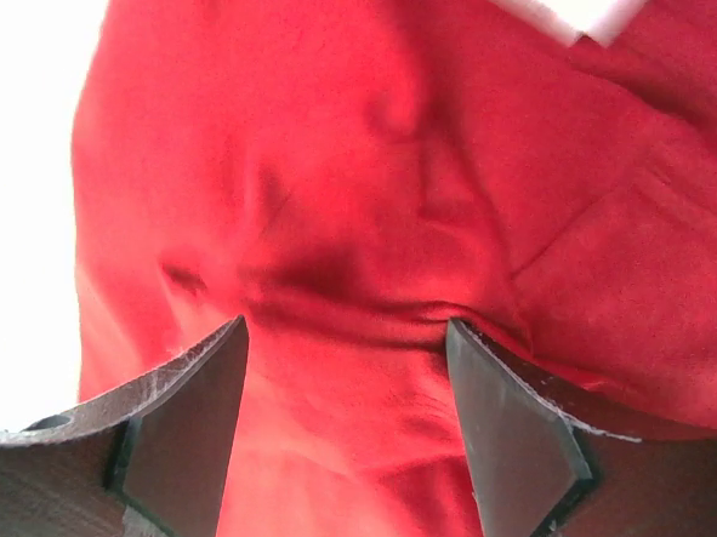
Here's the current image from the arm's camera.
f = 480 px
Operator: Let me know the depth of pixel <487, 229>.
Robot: 129 mm
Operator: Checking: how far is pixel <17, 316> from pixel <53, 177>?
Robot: 128 mm
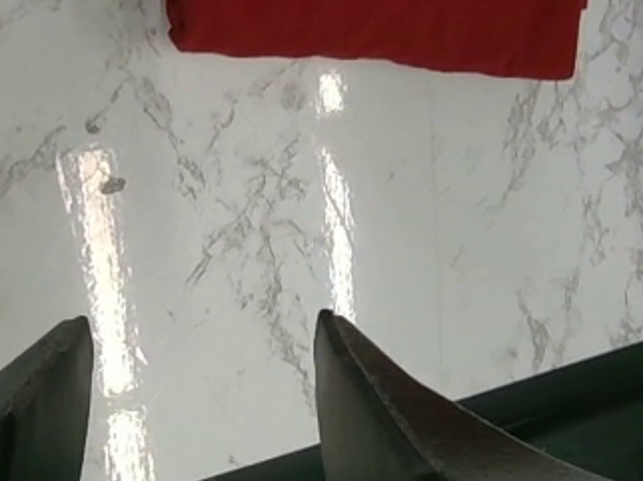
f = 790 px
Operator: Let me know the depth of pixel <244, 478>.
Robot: 368 mm
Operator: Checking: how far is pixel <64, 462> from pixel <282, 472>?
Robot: 277 mm
